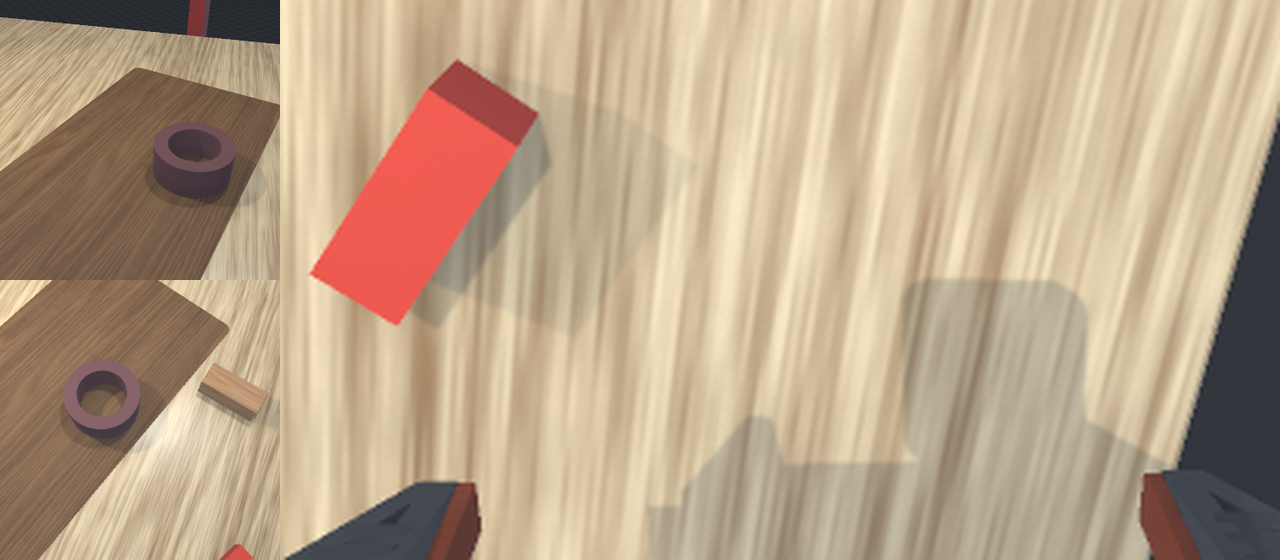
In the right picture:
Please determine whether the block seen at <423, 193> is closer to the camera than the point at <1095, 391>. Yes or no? Yes.
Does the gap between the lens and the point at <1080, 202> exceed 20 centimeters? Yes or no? Yes.
